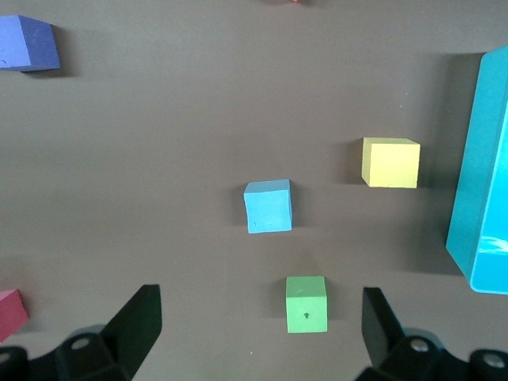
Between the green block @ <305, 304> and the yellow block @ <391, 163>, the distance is 24.3 centimeters.
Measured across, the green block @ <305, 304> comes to 6.2 centimeters.
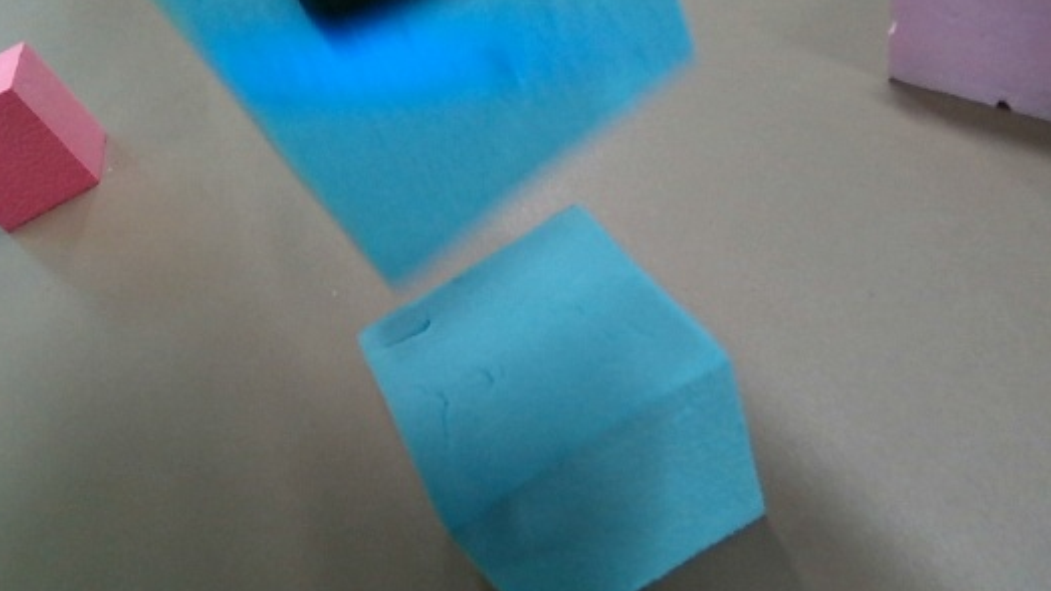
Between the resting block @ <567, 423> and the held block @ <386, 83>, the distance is 6.4 centimeters.
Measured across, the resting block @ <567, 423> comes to 5.9 centimeters.
